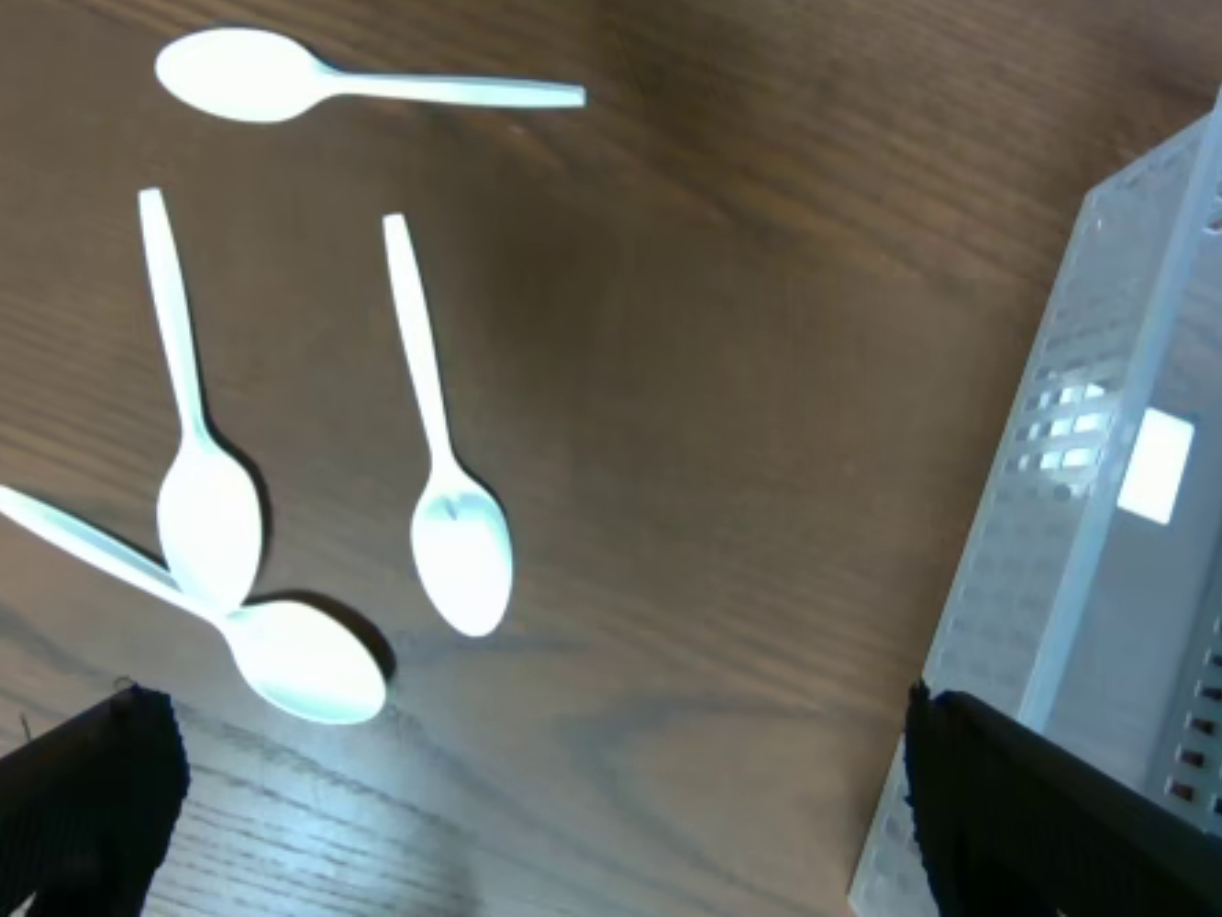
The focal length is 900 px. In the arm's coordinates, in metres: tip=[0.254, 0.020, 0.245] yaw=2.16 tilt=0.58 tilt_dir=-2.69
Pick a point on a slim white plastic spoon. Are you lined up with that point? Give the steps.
Slim white plastic spoon: at (463, 560)
Where the gripper would land: (471, 583)
Error right in the image ≈ -0.003 m
Error up in the image ≈ 0.009 m
Image right, in the arm's axes = (cos(yaw), sin(yaw)) = (cos(2.16), sin(2.16)) = (-0.556, 0.831)
Image up, in the arm's axes = (-sin(yaw), cos(yaw)) = (-0.831, -0.556)
Move = error right × image right + error up × image up = -0.003 × (-0.556, 0.831) + 0.009 × (-0.831, -0.556) = (-0.006, -0.007) m
Goal = tip + move = (0.254, 0.020) + (-0.006, -0.007) = (0.248, 0.013) m
Distance to move = √((-0.006)² + (-0.007)²) = 0.009 m
Lined up (within 0.02 m)? 0.009 < 0.02, so yes
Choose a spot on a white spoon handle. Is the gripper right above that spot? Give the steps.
White spoon handle: at (152, 213)
Where the gripper would land: (471, 583)
Error right in the image ≈ -0.130 m
Error up in the image ≈ 0.144 m
Image right, in the arm's axes = (cos(yaw), sin(yaw)) = (cos(2.16), sin(2.16)) = (-0.556, 0.831)
Image up, in the arm's axes = (-sin(yaw), cos(yaw)) = (-0.831, -0.556)
Move = error right × image right + error up × image up = -0.130 × (-0.556, 0.831) + 0.144 × (-0.831, -0.556) = (-0.047, -0.188) m
Goal = tip + move = (0.254, 0.020) + (-0.047, -0.188) = (0.207, -0.168) m
Distance to move = √((-0.047)² + (-0.188)²) = 0.194 m
Lined up (within 0.02 m)? 0.194 ≥ 0.02, so no
